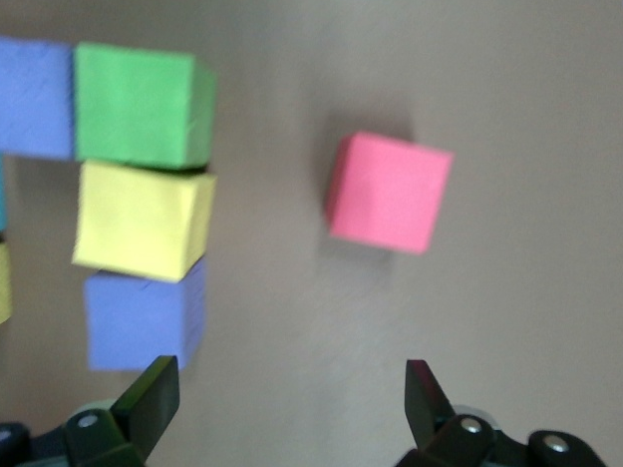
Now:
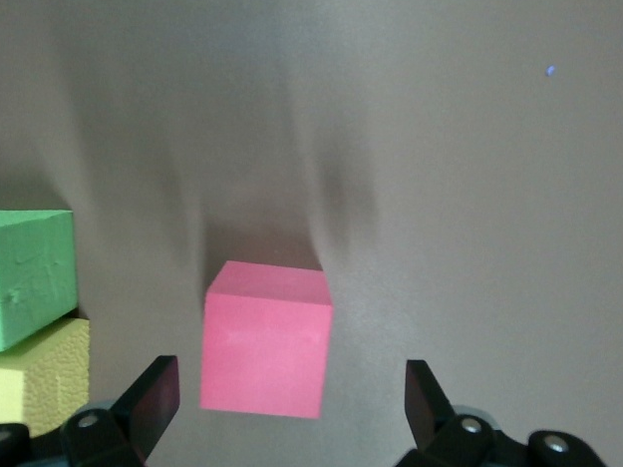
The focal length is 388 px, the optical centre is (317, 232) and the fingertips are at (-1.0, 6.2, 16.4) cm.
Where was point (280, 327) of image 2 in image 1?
[404, 172]
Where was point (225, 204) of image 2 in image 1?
[348, 84]
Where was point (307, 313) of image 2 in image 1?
[426, 163]
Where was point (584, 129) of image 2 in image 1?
out of view
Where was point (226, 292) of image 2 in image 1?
[365, 140]
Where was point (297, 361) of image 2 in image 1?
[414, 202]
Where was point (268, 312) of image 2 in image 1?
[397, 159]
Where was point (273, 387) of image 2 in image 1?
[392, 223]
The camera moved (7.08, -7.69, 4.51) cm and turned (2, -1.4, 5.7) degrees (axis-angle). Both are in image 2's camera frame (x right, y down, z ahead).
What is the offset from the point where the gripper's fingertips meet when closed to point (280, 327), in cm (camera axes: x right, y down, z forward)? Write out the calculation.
In image 1: (404, 172)
Lens distortion: small
Corrected for the turn = (404, 172) rotated by (-2, 1.4, -5.7) degrees = (408, 177)
Shift in y = 177 - 327 = -150 px
Pixels from centre = 177 - 232 = -55 px
Depth = (focal length * move down - pixels from centre * move ahead) / shift = (388 * (-7.69) - (-55) * 4.51) / (-150) = (-2983.72 - (-248.05)) / (-150) = -2735.67 / (-150) = 18.2 cm
Right of the camera = (x - centre x) * depth / focal length = (280 - 317) * 18.2 / 388 = -1.7 cm
Down from the camera = (y - centre y) * depth / focal length = (327 - 232) * 18.2 / 388 = 4.5 cm
Offset = (right, down, depth) - fingertips = (-1.7, 4.5, 18.2) - (-1.0, 6.2, 16.4) = (-0.7, -1.7, 1.8) cm
Between the fingers? no
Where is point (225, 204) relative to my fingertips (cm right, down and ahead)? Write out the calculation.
In image 1: (348, 84)
Lens distortion: small
Corrected for the turn = (348, 84) rotated by (-2, 1.4, -5.7) degrees = (343, 96)
Shift in x = 343 - 225 = 118 px
Pixels from centre = 343 - 317 = 26 px
Depth = (focal length * move right - pixels from centre * move ahead) / shift = (388 * 7.08 - 26 * 4.51) / 118 = (2747.04 - 117.26) / 118 = 2629.78 / 118 = 22.3 cm
Right of the camera = (x - centre x) * depth / focal length = (225 - 317) * 22.3 / 388 = -5.3 cm
Down from the camera = (y - centre y) * depth / focal length = (204 - 232) * 22.3 / 388 = -1.6 cm
Offset = (right, down, depth) - fingertips = (-5.3, -1.6, 22.3) - (-1.0, 6.2, 16.4) = (-4.3, -7.8, 5.9) cm
Between the fingers? no
